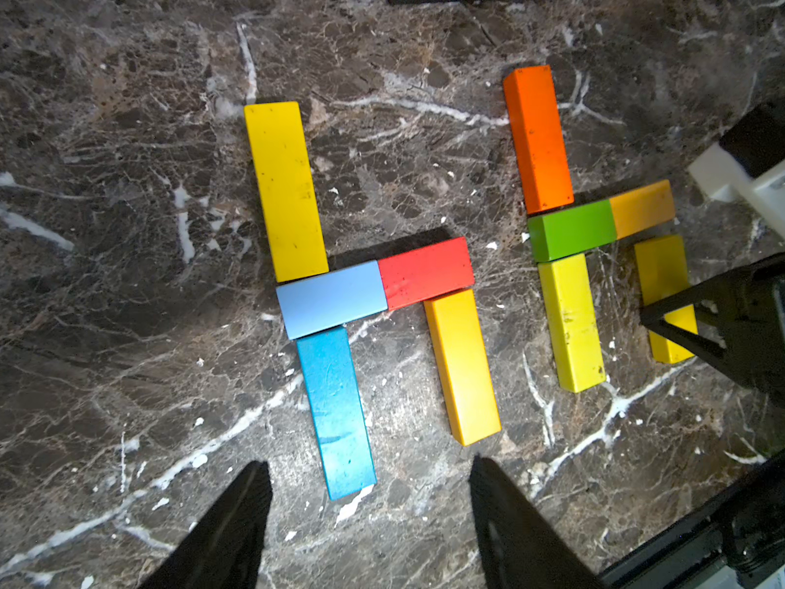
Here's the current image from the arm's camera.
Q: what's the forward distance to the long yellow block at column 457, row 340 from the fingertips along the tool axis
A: 10.9 centimetres.
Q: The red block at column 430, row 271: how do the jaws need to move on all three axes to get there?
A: 4.0 centimetres right / 0.4 centimetres up / 12.3 centimetres forward.
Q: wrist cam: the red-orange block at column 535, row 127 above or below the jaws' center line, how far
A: 7.6 centimetres up.
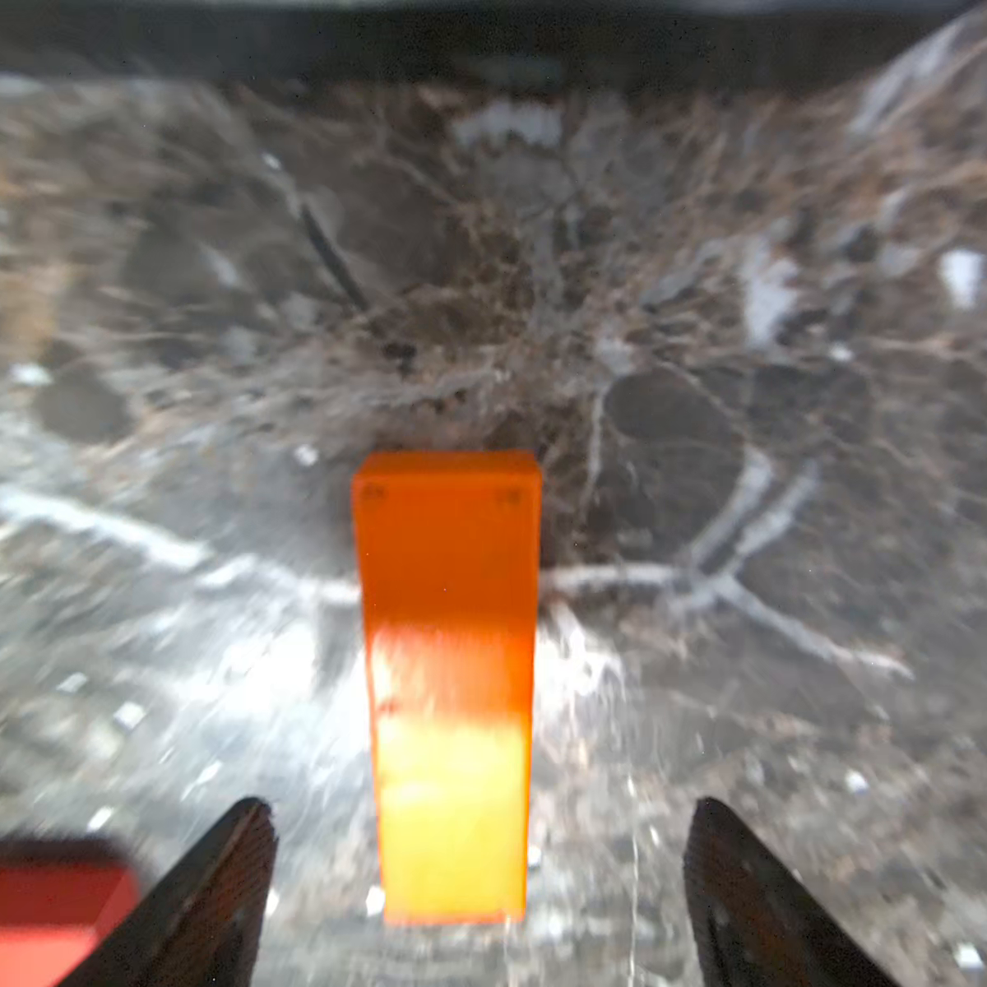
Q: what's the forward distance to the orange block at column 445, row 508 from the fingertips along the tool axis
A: 1.3 centimetres.
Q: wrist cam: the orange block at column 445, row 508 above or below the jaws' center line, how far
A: 4.9 centimetres up.
